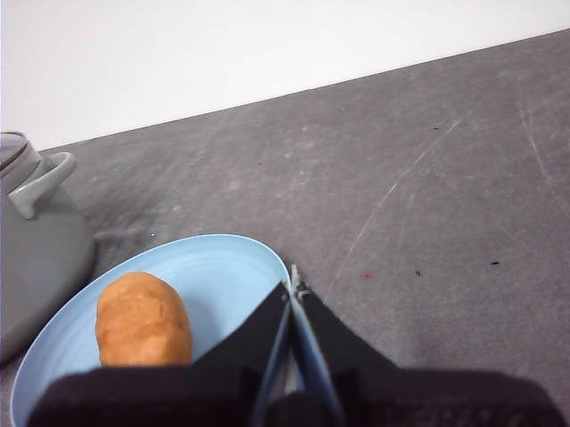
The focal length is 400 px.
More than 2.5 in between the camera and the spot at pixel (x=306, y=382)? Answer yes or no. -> yes
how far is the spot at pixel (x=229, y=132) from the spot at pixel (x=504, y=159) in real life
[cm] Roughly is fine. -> They're about 42 cm apart.
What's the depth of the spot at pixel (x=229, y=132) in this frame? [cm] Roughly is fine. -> It's 67 cm away.
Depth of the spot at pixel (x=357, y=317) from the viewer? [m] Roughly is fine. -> Close to 0.28 m.
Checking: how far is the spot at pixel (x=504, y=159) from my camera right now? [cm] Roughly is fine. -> I'd say 39 cm.
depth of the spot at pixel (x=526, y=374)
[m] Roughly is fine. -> I'd say 0.22 m.
